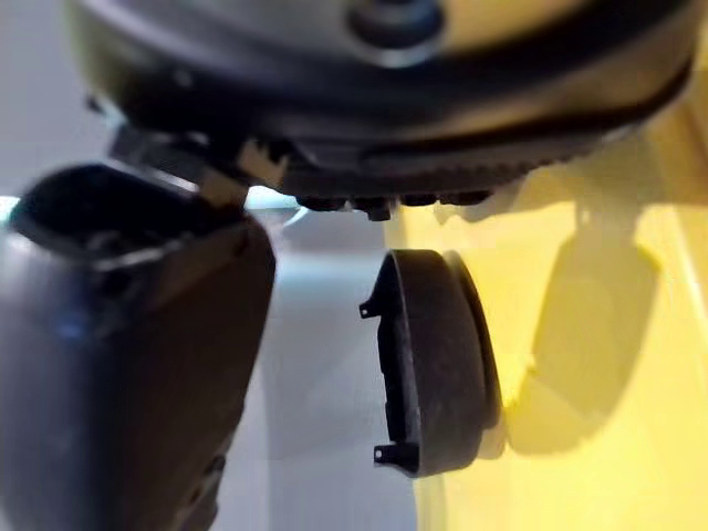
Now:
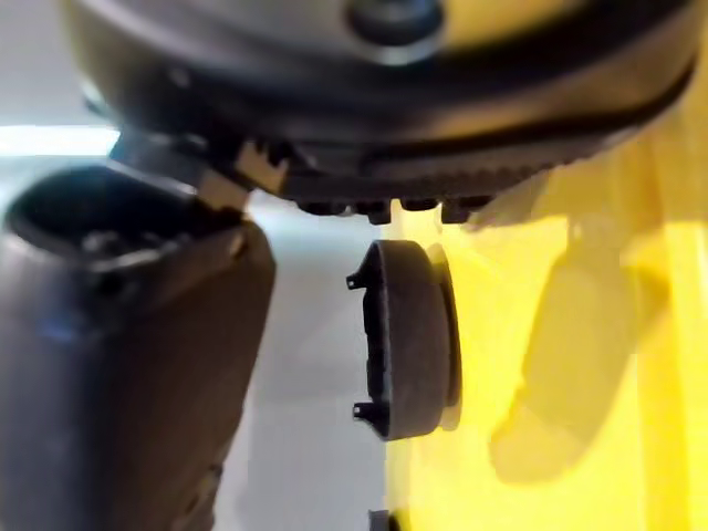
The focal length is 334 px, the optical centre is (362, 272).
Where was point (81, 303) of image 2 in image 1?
on the gripper
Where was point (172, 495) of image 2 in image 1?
on the gripper
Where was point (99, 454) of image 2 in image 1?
on the gripper
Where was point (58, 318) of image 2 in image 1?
on the gripper
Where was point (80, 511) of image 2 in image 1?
on the gripper
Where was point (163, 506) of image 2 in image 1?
on the gripper
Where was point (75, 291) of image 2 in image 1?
on the gripper
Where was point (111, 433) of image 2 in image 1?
on the gripper
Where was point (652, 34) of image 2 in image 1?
on the gripper
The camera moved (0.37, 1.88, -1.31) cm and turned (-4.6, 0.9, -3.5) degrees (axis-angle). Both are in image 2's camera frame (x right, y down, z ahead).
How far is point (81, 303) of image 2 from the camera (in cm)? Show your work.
Match in image 1: it moves with the camera, so can't triangulate
Estimated depth ~ 4.3 cm
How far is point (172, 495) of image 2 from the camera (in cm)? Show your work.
Match in image 1: it moves with the camera, so can't triangulate
Estimated depth ~ 6.5 cm
